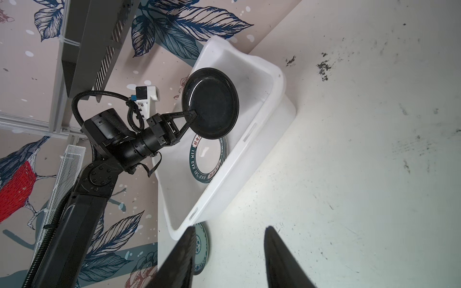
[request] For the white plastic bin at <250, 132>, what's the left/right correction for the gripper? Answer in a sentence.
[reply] My estimate is 4.0 cm right.
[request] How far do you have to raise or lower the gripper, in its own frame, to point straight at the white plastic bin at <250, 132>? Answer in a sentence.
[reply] Move the gripper 2.8 cm down.
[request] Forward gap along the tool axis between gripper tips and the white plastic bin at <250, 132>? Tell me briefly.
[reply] Estimated 20.0 cm.
